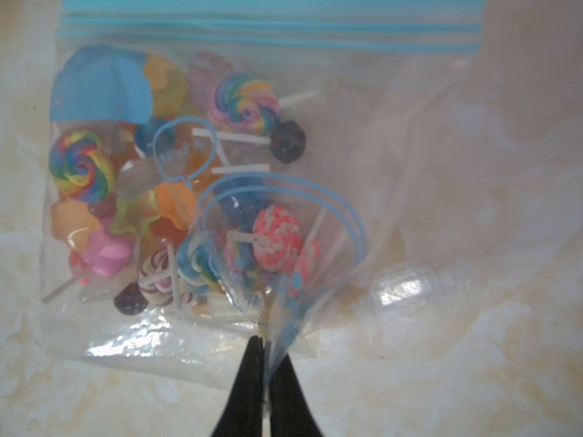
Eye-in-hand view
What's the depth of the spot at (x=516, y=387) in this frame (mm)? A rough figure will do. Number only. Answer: 111
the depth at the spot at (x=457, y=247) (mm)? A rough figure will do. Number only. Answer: 103
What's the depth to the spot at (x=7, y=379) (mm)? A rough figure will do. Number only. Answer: 148
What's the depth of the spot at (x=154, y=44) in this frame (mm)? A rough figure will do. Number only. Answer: 99
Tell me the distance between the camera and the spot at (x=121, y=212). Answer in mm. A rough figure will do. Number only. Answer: 100
